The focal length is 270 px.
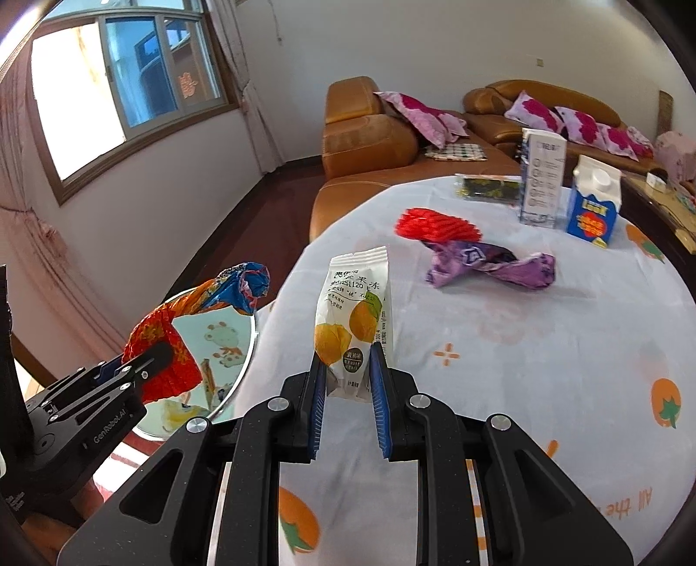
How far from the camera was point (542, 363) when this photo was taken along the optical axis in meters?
0.168

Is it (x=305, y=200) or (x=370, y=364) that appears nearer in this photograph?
(x=370, y=364)

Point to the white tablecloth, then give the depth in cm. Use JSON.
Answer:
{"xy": [522, 348], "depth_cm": 18.3}

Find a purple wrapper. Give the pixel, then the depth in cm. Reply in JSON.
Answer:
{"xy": [487, 265], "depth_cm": 23.5}

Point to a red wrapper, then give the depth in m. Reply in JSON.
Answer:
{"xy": [435, 224], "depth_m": 0.212}

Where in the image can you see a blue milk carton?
(594,202)

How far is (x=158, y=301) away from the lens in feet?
3.849

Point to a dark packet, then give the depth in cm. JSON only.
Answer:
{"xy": [485, 187], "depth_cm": 35.2}

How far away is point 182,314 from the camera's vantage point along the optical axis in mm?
171

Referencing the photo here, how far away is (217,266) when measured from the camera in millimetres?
1597

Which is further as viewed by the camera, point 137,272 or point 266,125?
point 266,125

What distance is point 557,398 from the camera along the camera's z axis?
0.466 ft

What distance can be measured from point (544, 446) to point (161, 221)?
5.414 feet

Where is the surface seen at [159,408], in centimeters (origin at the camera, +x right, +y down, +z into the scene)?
(-24.6, 16.3, 26.8)

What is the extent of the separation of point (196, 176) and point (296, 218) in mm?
777

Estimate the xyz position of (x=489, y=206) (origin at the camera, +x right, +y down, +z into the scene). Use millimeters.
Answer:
(214, -117, 344)

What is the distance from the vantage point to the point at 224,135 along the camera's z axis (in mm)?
1741

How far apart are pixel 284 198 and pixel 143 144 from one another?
4.336 ft

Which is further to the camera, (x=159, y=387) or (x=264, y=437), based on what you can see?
(x=159, y=387)

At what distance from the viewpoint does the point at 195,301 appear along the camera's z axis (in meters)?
0.176

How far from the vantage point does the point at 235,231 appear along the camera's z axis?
1902mm

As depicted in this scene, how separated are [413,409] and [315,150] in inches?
108.64
